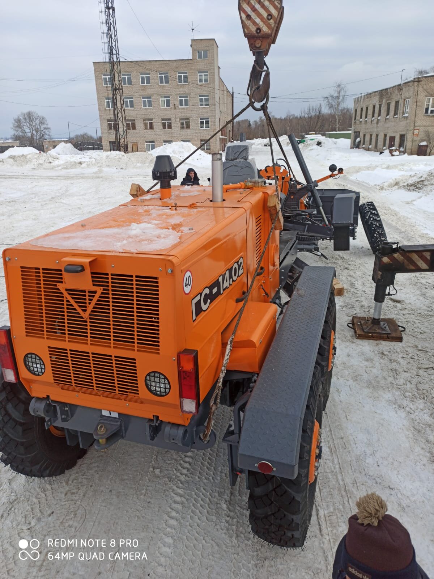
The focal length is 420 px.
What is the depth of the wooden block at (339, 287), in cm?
705.5
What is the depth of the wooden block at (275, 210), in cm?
400.4
